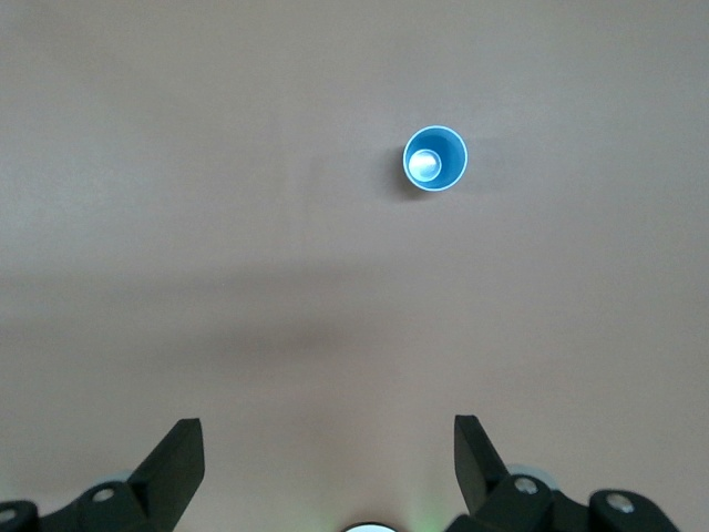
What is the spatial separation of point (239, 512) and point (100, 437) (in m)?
0.273

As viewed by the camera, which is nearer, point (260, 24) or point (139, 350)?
point (260, 24)

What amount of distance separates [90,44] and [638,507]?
0.800 m

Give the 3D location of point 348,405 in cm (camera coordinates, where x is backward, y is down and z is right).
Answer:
(-69.8, 22.4, -1.5)

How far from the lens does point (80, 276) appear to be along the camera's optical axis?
68.5cm

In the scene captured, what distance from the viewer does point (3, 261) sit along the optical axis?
68.7 centimetres

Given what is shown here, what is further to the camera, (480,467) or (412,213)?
(412,213)

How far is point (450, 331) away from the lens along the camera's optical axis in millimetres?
670

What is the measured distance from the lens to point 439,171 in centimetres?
61.7

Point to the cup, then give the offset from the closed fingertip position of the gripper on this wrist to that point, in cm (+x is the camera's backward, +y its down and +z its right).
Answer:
[437, 159], offset (-45.3, -21.6, 12.6)

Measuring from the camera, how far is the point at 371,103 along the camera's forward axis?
0.623 m

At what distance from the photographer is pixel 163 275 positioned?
2.224 feet

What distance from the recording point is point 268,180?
25.44 inches

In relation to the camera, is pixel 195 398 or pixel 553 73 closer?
pixel 553 73

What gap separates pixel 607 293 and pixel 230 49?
669 millimetres

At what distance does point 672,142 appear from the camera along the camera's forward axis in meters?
0.609

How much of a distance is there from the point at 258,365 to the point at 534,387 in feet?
1.453

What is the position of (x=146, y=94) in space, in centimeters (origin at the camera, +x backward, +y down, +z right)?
(-63.5, -25.8, -31.5)
